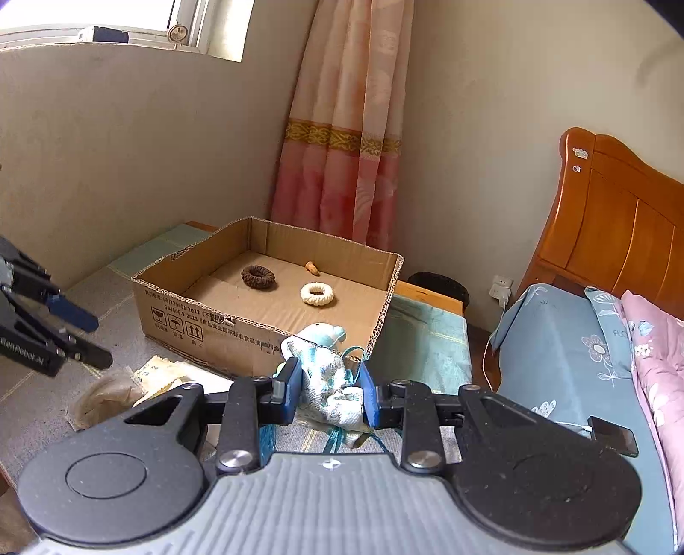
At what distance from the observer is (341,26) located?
2.172 feet

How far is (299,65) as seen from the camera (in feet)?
2.499

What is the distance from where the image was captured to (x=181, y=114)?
0.476 metres

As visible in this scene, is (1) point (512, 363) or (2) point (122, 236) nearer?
(2) point (122, 236)

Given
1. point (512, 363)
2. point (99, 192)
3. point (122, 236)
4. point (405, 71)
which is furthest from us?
point (512, 363)

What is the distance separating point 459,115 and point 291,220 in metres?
0.748

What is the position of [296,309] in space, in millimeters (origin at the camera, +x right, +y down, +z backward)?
(-44, 20, -399)

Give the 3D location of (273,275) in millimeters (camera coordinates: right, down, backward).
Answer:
(-81, -25, -435)

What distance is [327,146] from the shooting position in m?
0.829

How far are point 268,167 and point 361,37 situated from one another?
476 mm

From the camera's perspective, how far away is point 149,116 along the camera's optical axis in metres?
0.409

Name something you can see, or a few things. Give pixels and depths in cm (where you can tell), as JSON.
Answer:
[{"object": "phone", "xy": [614, 435]}, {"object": "white-and-blue knitted pouch", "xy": [329, 384], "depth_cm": 12.8}]

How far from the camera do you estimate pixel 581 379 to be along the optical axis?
1.805 feet

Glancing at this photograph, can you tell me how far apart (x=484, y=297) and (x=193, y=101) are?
127.3 centimetres

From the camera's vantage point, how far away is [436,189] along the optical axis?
1147 mm

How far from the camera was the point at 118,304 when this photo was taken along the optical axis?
1.174 ft

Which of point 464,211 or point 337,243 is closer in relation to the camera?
point 337,243

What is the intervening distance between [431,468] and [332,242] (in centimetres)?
43.2
